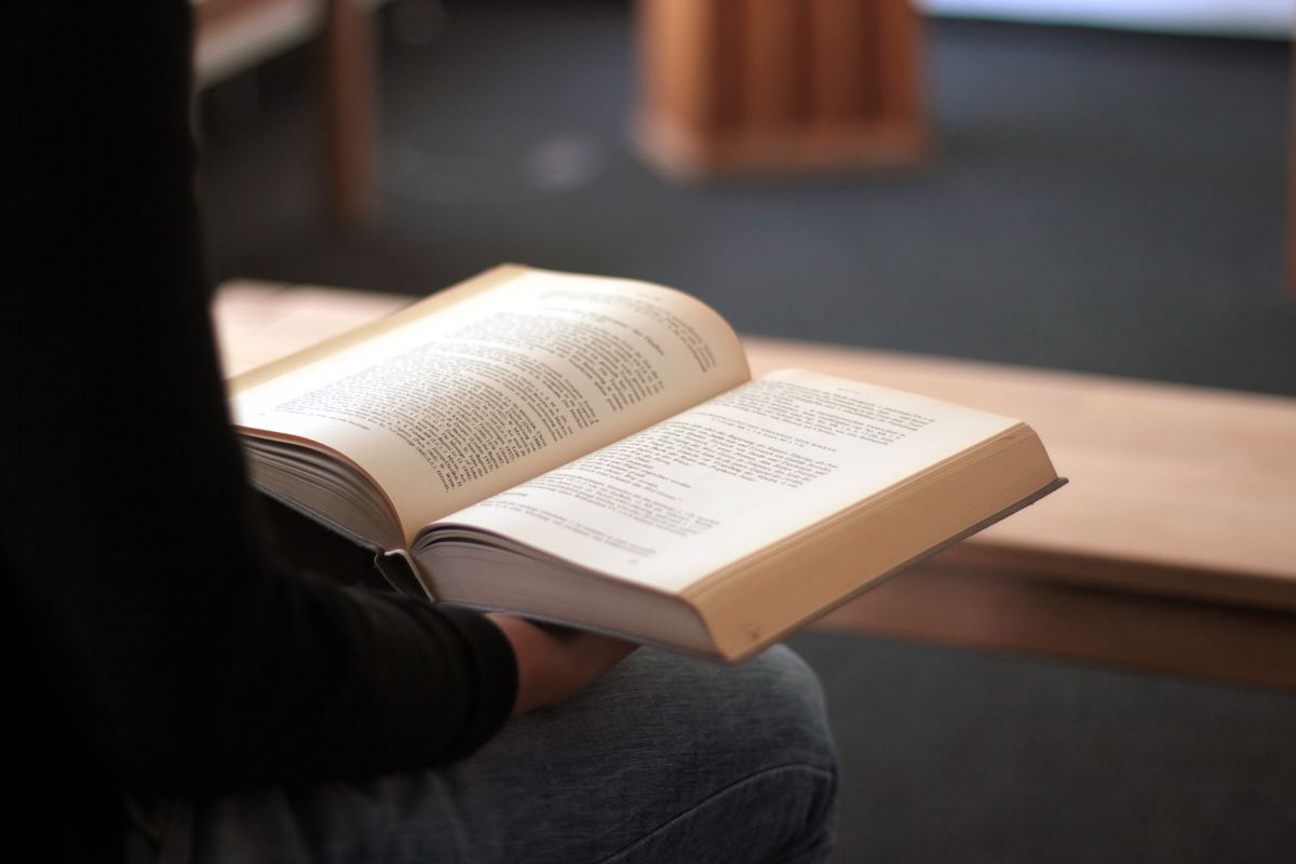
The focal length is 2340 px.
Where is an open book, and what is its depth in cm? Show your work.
Location: (620, 460)
Edges: (238, 415), (1048, 493)
Apparent size = √((1048 − 238)² + (493 − 415)²) = 814 px
Physical size ≈ 30.3 cm
Distance from the camera = focal length × physical size / apparent size = 2340 × 30.3 / 814 = 87.1 cm
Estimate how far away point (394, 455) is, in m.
0.86
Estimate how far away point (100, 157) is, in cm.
68.5
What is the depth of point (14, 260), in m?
0.69
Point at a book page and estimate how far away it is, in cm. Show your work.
Location: (730, 474)
Edges: (449, 521), (1015, 422)
Apparent size = √((1015 − 449)² + (521 − 422)²) = 575 px
Physical size ≈ 20.8 cm
Distance from the camera = focal length × physical size / apparent size = 2340 × 20.8 / 575 = 84.6 cm
